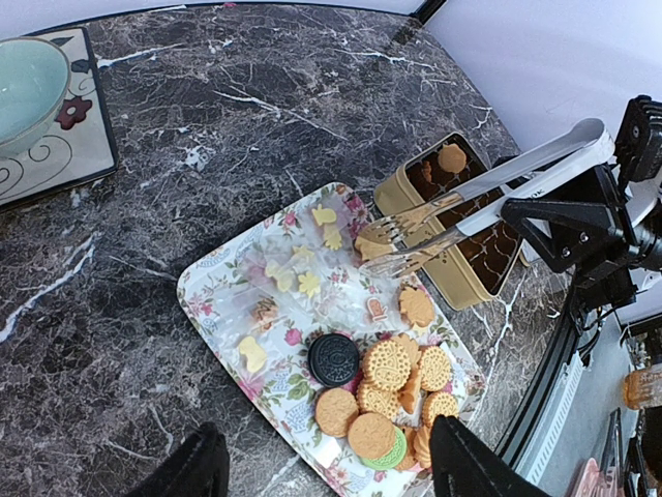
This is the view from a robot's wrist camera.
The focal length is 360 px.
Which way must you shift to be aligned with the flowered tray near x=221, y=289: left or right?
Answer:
left
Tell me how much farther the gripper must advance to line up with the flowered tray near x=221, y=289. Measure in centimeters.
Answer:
17.8 centimeters
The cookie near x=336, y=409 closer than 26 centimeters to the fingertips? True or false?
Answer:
true
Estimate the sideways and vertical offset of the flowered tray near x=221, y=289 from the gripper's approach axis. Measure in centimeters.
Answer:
8.4 centimeters left, 5.5 centimeters down
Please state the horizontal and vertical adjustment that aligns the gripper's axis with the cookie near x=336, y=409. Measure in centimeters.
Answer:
0.9 centimeters right, 14.8 centimeters down
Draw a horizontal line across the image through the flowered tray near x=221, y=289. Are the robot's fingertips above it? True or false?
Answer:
false
